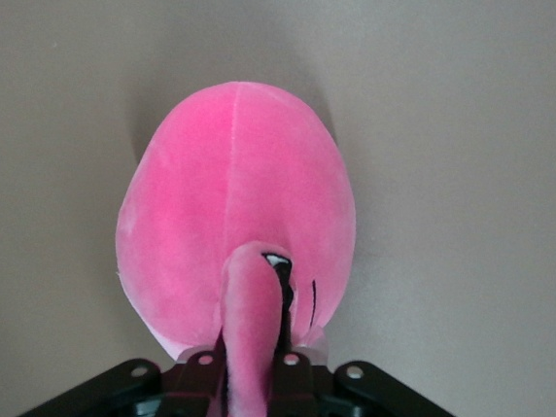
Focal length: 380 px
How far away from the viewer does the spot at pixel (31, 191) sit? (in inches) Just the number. 12.4
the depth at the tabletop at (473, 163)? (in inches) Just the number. 10.4
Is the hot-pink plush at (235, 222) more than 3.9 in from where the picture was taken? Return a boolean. true
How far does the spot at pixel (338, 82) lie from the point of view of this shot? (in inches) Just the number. 10.0
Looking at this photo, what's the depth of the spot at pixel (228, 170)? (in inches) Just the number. 6.5
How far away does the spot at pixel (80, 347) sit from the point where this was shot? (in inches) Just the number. 14.7
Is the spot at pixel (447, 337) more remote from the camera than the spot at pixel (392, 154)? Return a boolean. true
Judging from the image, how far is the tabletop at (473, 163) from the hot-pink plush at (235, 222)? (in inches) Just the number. 7.6
